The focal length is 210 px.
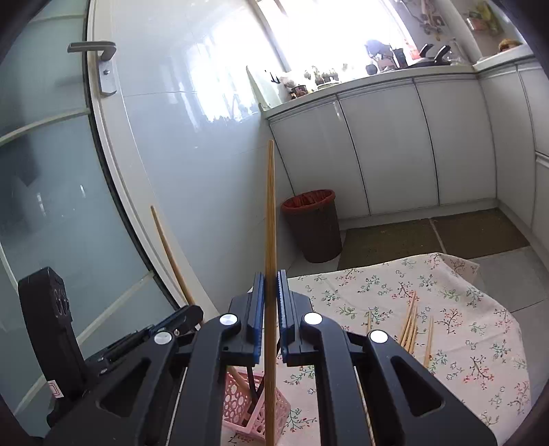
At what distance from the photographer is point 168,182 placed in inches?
21.33

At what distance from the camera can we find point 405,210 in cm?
94.8

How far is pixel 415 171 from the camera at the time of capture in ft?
2.71

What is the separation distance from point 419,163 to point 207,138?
94.7cm

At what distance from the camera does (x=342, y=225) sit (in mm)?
1156

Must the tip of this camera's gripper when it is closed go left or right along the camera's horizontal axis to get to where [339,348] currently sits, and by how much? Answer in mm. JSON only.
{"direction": "right", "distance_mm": 22}

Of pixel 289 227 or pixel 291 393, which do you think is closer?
pixel 291 393

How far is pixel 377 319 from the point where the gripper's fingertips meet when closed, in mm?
280

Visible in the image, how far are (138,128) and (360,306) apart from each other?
0.68 metres

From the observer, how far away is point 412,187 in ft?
2.86

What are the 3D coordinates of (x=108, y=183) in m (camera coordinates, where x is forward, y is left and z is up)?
(0.306, 0.305, 0.084)

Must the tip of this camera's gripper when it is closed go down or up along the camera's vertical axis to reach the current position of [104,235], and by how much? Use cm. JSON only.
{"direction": "up", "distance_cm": 2.2}

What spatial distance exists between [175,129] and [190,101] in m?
0.15

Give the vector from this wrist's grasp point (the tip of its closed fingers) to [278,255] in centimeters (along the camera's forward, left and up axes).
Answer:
(85.2, -3.6, -9.5)

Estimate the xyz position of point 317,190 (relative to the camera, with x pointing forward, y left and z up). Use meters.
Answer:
(1.073, -0.243, 0.192)

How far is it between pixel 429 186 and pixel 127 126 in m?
1.19

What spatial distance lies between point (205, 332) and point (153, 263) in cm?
35.7

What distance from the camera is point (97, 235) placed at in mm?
282

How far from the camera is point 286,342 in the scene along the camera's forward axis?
0.07 meters

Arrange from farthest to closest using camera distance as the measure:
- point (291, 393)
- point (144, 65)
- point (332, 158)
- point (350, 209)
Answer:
point (350, 209), point (332, 158), point (144, 65), point (291, 393)

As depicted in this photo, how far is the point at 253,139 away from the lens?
926 mm

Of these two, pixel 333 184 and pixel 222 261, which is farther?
pixel 333 184

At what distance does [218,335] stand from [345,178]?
1072 mm

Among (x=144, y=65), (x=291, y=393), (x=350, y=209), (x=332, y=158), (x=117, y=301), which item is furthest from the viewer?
(x=350, y=209)

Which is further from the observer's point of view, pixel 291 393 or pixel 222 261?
pixel 222 261

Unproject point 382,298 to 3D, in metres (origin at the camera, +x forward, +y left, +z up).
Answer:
(0.335, -0.206, -0.130)

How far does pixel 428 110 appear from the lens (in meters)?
0.66
